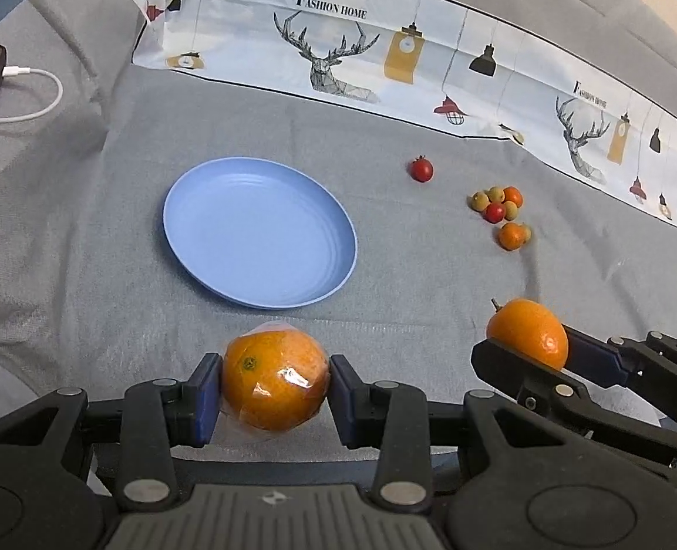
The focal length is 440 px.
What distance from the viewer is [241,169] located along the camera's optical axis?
462 mm

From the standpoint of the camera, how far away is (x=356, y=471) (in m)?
0.334

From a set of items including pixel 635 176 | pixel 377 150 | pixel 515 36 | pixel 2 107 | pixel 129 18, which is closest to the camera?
pixel 2 107

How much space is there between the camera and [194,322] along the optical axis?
1.160 feet

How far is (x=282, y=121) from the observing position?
1.889 ft

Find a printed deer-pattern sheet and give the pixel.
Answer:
(408,42)

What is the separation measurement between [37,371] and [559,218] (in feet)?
2.434

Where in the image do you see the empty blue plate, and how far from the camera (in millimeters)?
[196,195], 424 millimeters

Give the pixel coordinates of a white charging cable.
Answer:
[60, 90]

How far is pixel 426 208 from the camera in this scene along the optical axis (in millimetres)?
567

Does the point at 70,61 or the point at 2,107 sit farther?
the point at 70,61

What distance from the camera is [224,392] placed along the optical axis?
12.4 cm

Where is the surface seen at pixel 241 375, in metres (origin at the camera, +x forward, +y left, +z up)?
(0.123, 0.028, -0.029)

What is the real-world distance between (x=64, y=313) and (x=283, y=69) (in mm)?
531

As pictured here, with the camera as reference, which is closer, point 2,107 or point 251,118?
point 2,107

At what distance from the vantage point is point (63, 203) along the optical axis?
1.102ft

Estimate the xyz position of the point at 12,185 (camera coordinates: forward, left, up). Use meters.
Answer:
(0.234, 0.221, 0.061)

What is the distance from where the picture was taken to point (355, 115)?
2.120 feet

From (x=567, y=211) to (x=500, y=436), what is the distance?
0.730 metres

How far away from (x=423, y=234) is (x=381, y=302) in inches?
5.20
